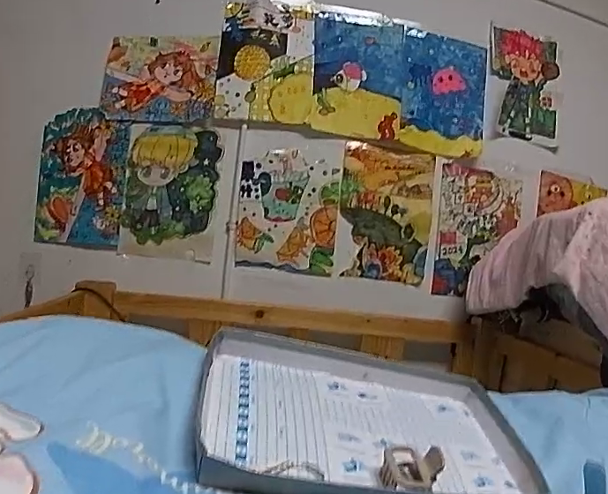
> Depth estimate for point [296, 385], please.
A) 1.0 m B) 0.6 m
B)
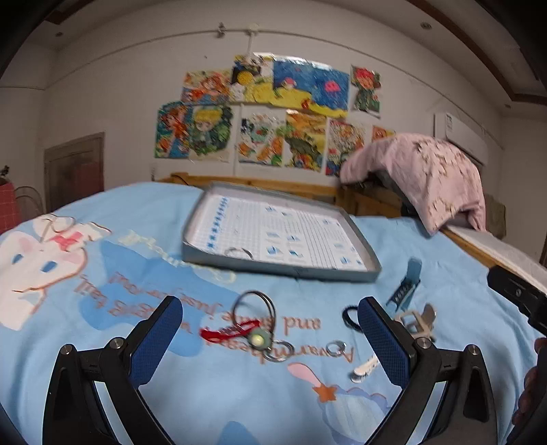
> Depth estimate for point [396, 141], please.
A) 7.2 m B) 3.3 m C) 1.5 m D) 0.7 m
D)
